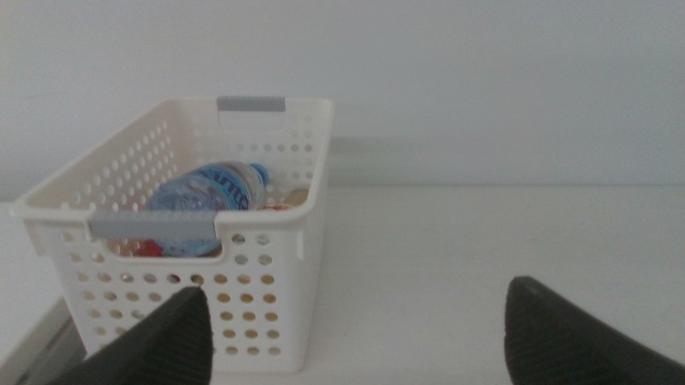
**Question:** In this picture, how far from the camera is point <414, 336> (millimetres)?
**Answer:** It's roughly 401 millimeters from the lens.

**Question:** Estimate the extra distance from the camera to the bottle at <209, 198> compared with the dustbin at <269, 289>. I need it in millimetres.
**Answer:** 92 millimeters, approximately.

**Question:** What's the distance to point <386, 318> from the camera position (millimetres)?
**Answer:** It's 423 millimeters away.

**Question:** Say which is nearer to the lens: point <263, 329> or point <412, 250>.
**Answer:** Point <263, 329> is closest.

